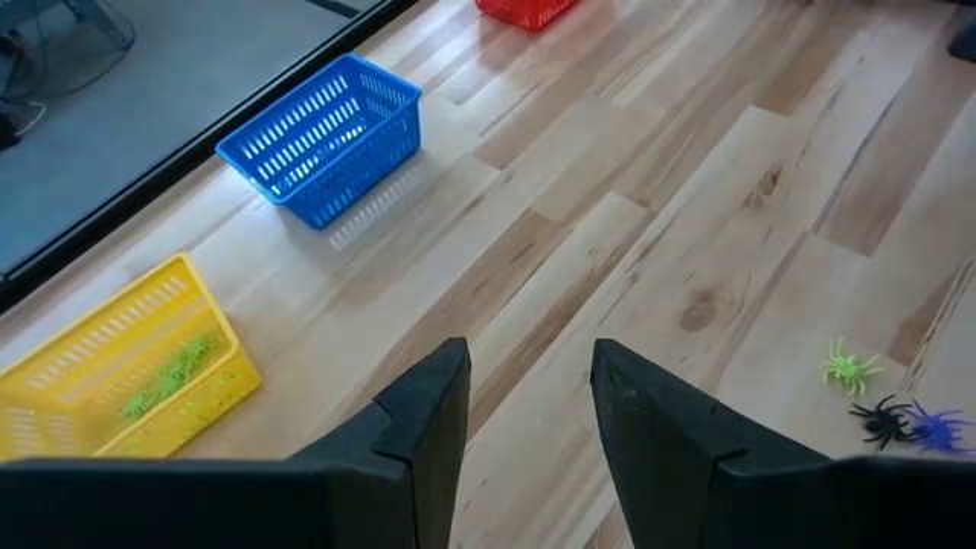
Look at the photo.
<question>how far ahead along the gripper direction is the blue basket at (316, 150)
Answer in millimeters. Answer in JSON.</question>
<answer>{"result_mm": 395}</answer>
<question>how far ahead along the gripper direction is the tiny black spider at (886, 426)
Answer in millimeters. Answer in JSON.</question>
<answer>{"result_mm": 131}</answer>
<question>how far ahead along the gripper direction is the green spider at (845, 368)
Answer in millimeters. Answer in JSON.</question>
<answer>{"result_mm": 159}</answer>
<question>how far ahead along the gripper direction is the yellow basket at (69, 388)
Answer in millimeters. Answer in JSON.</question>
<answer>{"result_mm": 208}</answer>
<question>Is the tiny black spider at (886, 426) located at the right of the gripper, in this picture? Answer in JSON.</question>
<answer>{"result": true}</answer>
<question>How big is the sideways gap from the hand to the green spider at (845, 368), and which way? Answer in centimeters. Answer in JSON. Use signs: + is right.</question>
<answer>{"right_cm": 20.0}</answer>
